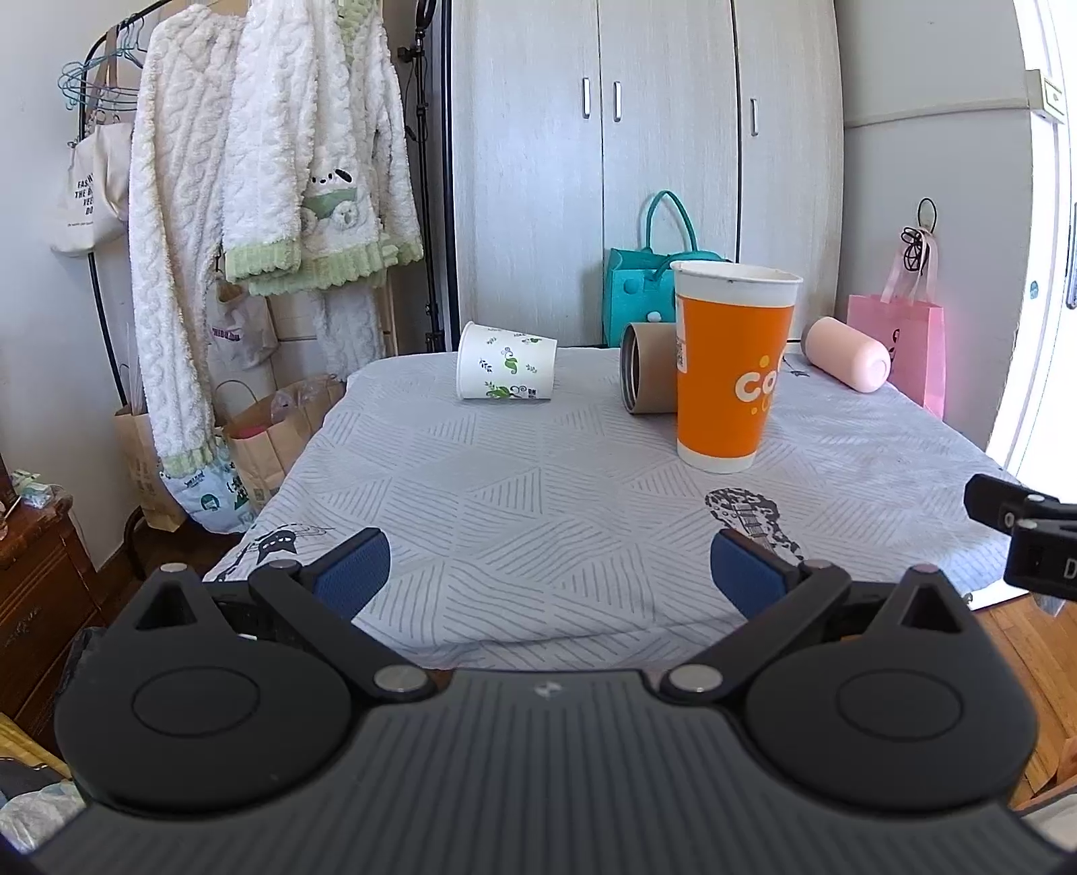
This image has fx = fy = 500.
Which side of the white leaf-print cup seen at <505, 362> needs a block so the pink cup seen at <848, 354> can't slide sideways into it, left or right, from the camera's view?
right
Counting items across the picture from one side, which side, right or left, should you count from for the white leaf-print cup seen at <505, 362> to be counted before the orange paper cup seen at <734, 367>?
left
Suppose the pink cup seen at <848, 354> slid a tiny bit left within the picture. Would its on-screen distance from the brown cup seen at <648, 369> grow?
no
